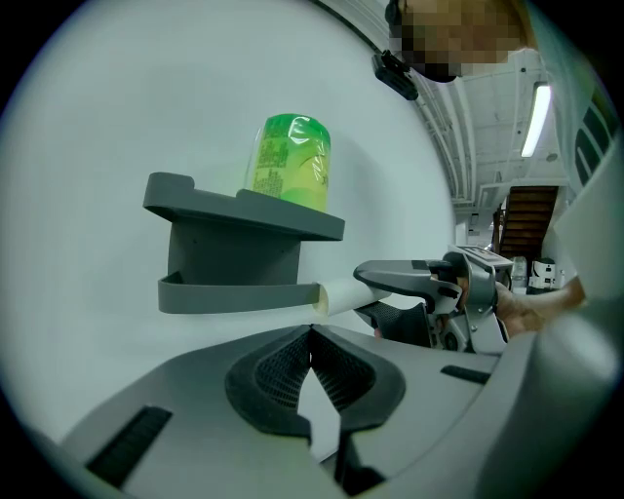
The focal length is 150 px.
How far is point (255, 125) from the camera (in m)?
0.170
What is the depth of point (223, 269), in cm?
16.2
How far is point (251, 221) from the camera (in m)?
0.099
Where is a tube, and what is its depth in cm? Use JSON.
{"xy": [343, 292], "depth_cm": 14.4}
